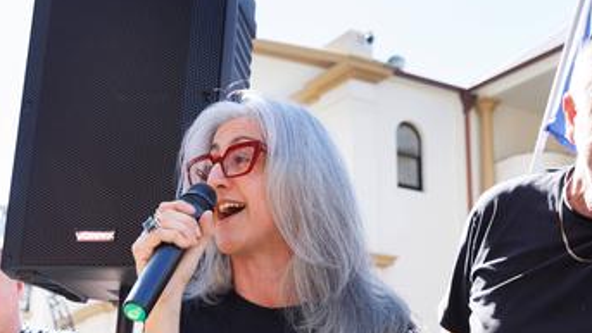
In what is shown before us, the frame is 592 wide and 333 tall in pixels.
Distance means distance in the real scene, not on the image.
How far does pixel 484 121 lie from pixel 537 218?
1674 cm

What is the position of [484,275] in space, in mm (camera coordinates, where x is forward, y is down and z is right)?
(2358, 261, 452)

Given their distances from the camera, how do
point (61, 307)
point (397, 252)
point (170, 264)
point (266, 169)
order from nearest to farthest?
point (170, 264), point (266, 169), point (397, 252), point (61, 307)

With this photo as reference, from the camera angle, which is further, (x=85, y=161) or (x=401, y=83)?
(x=401, y=83)

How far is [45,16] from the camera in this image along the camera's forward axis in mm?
2847

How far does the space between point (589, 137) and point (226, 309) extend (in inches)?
37.5

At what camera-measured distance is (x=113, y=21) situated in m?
2.77

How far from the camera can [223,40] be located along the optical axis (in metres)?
2.71

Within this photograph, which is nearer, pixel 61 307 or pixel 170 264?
pixel 170 264

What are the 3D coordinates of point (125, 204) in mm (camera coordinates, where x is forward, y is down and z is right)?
(2565, 99, -444)

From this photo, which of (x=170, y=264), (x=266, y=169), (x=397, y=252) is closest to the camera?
(x=170, y=264)

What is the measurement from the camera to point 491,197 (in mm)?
2501

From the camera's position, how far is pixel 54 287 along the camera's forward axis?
9.05 feet

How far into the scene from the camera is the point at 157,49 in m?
2.69

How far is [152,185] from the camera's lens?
2566mm

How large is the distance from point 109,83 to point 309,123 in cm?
58

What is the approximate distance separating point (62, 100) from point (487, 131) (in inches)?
648

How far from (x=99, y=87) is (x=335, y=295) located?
0.88m

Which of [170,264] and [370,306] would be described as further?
[370,306]

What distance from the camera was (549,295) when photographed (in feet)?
7.12

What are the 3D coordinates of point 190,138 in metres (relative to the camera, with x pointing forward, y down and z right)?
(2.48, -0.07, -0.26)

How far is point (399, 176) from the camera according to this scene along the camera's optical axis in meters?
17.9

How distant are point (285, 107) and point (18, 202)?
766 mm
